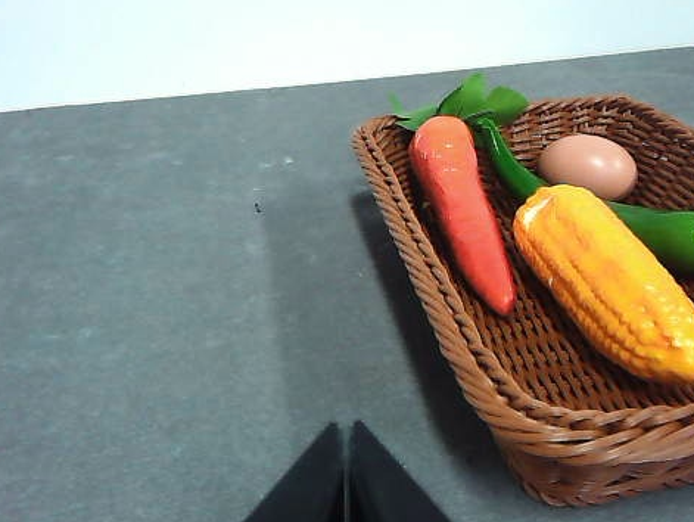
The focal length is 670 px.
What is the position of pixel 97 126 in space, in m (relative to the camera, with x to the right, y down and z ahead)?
(-0.238, -0.129, 0.646)

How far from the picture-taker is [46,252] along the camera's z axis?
43.6 cm

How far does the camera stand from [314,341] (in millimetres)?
343

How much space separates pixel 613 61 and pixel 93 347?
64.1 cm

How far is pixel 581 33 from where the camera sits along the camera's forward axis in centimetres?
75.6

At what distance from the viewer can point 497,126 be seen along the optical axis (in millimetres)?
441

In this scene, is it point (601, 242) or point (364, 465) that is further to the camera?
point (601, 242)

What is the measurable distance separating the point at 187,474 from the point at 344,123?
1.362 feet

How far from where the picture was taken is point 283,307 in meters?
0.370

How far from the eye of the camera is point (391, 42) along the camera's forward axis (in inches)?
28.35

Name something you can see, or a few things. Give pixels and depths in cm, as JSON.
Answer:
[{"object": "tan egg", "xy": [588, 165], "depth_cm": 40.6}, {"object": "red-orange carrot", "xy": [467, 205], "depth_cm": 36.3}, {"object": "green pepper", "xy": [660, 232], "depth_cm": 34.4}, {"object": "corn", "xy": [612, 280], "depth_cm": 28.6}, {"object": "brown wicker basket", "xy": [456, 322], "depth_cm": 24.8}]

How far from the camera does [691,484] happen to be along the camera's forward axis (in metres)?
0.251

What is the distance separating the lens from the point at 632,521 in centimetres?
24.5

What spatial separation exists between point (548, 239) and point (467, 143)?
0.094m

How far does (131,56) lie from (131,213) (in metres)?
0.269

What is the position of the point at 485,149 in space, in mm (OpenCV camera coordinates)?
(89, -71, 431)

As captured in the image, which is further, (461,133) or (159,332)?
(461,133)

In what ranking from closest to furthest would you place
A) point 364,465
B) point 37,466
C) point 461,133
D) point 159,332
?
point 364,465 → point 37,466 → point 159,332 → point 461,133
